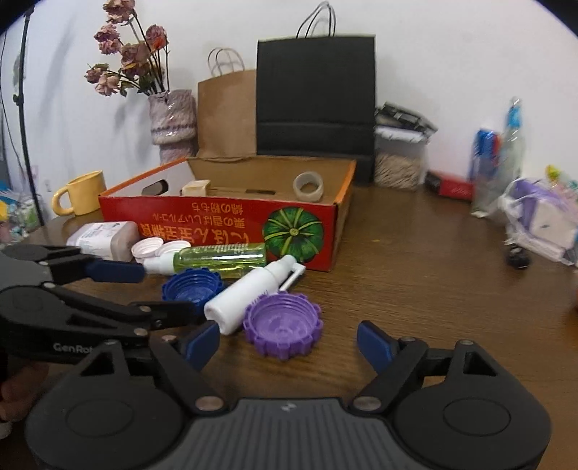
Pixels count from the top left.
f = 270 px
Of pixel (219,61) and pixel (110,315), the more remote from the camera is pixel (219,61).
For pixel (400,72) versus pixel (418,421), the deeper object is pixel (400,72).
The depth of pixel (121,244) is 264 mm.
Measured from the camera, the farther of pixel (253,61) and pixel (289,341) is pixel (253,61).
